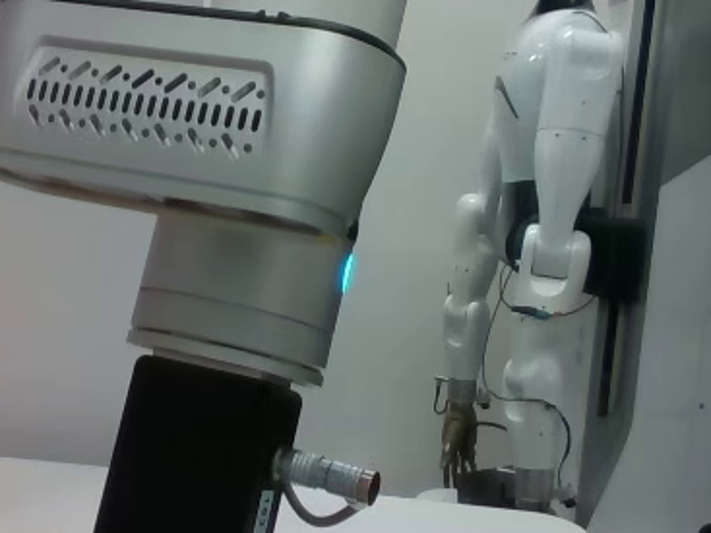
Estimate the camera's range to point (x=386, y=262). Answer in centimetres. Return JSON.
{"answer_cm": 285.4}
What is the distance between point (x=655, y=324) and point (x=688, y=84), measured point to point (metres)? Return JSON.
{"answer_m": 0.389}
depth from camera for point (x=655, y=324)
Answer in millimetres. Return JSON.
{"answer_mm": 1984}
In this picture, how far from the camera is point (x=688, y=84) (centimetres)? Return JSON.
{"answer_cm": 194.3}
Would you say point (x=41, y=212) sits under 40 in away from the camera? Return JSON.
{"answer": true}
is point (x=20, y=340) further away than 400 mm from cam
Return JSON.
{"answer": true}
